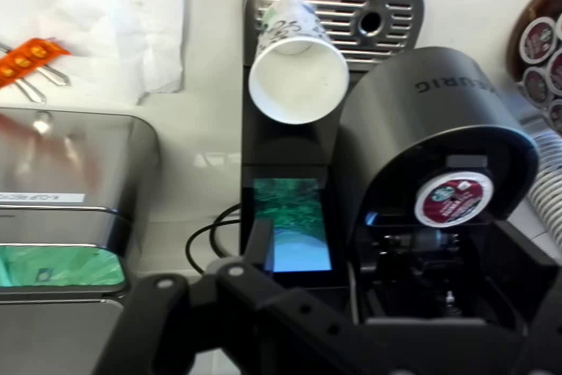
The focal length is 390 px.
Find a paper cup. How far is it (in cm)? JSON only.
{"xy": [298, 73], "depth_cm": 42.5}
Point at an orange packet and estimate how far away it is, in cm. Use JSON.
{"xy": [34, 54], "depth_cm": 44.3}
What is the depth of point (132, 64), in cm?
47.0
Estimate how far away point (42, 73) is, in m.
0.471
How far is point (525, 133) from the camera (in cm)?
23.6
